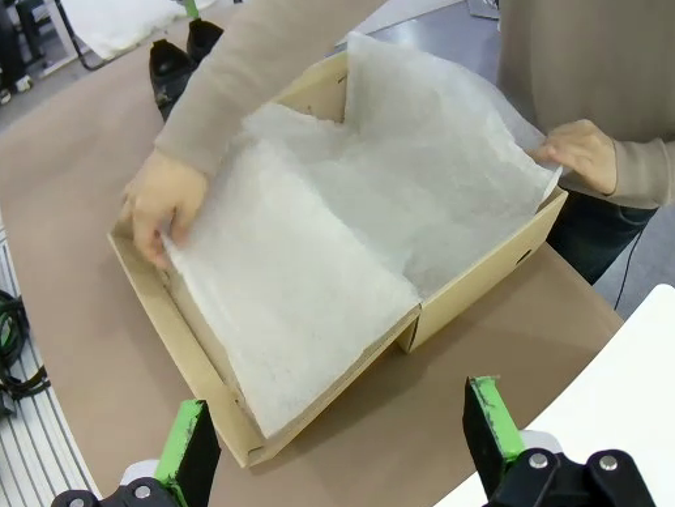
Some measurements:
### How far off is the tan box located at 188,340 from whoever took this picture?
49.3 cm

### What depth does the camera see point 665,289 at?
35.6 cm

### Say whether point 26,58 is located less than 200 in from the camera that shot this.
yes

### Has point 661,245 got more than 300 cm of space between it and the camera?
no

